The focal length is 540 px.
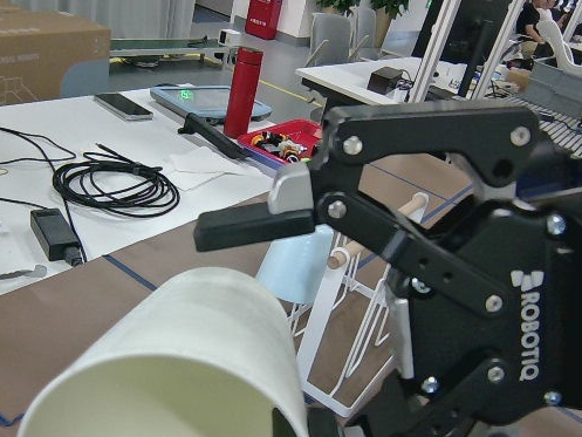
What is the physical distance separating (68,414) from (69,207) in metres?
0.842

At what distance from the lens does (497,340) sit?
18.5 cm

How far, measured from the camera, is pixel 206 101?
59.71 inches

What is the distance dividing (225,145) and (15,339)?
32.04 inches

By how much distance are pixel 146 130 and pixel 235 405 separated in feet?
3.953

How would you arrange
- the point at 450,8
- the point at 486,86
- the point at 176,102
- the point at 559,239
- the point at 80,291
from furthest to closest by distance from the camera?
the point at 486,86, the point at 176,102, the point at 450,8, the point at 80,291, the point at 559,239

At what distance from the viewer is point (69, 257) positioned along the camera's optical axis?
792mm

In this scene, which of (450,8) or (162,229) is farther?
(450,8)

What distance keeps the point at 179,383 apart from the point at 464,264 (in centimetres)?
10.9

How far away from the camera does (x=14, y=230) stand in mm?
843

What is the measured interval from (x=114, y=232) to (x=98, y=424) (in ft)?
2.527

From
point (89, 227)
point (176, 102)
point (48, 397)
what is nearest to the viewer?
point (48, 397)

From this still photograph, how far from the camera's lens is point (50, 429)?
6.25 inches

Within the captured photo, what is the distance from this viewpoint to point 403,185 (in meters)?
1.201

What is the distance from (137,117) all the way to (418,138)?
4.210ft

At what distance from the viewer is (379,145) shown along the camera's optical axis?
16.4cm

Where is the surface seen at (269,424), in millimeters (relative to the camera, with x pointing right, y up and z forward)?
(-7, -73, 190)

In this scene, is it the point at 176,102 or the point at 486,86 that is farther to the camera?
the point at 486,86

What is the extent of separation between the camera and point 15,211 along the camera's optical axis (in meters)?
0.889

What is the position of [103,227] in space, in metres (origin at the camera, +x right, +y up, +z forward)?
(-0.319, -0.016, 0.913)

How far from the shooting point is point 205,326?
15.5cm

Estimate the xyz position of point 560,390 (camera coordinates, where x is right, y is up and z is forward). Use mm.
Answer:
(92, -59, 187)

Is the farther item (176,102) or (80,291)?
(176,102)
